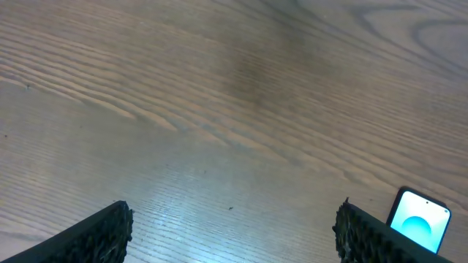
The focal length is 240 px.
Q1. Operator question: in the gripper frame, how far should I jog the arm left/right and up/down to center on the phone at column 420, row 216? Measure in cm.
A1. Right by 25.4 centimeters and down by 17.5 centimeters

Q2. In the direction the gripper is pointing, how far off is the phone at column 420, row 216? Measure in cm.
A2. About 16.9 centimeters

